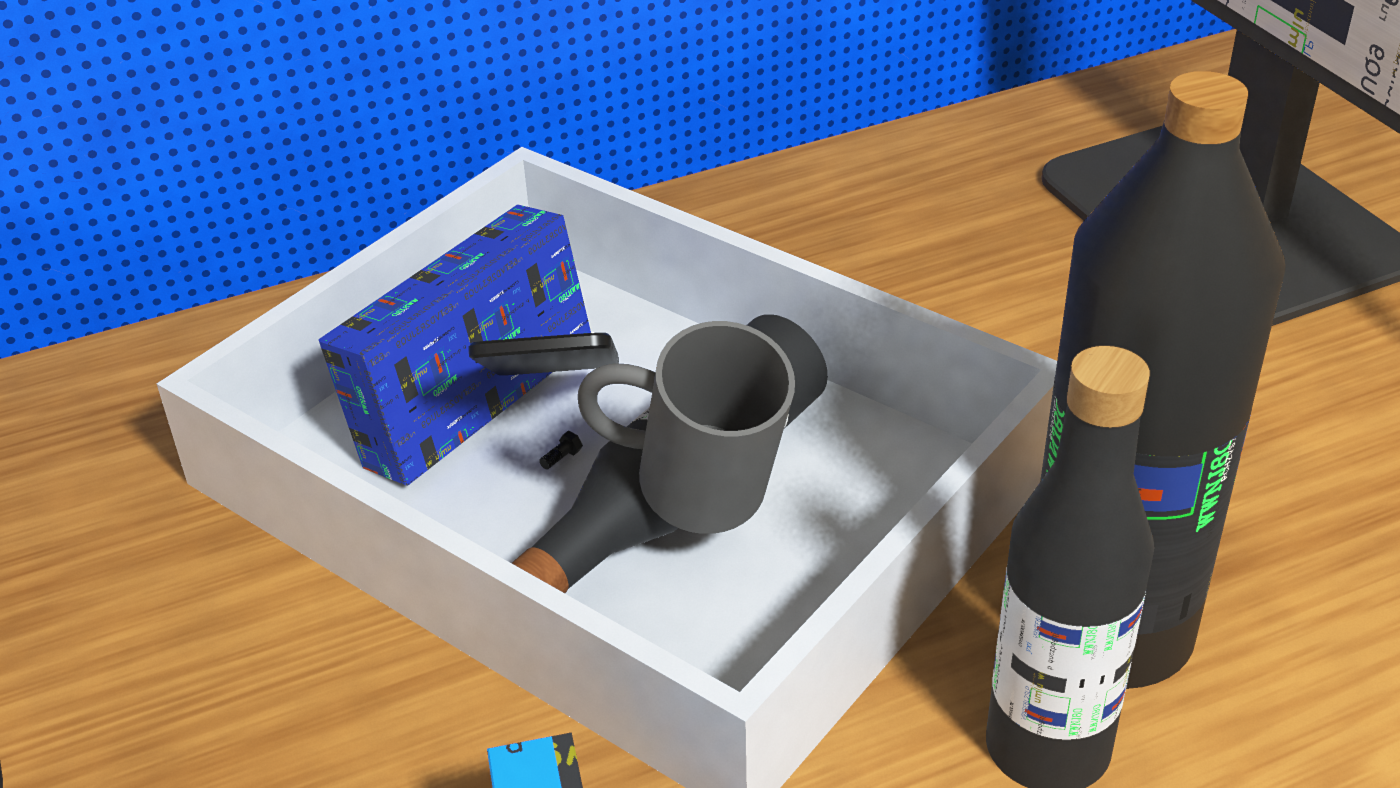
Who is nearer to the camera, the bottle located at <1196, 332> or point <478, 572>? The bottle located at <1196, 332>
Give the depth of the box located at <428, 334> relative to the camera. Round it. 92 cm
is the mug located at <712, 395> further away than 160 cm from cam
(yes/no) No
The phone located at <545, 353> is how far from the camera? Round it. 84 cm
For this image, determine the depth of point <1186, 728>. Round it. 80 cm
What distance is point <1120, 373> from the camera at? Round it. 65 cm
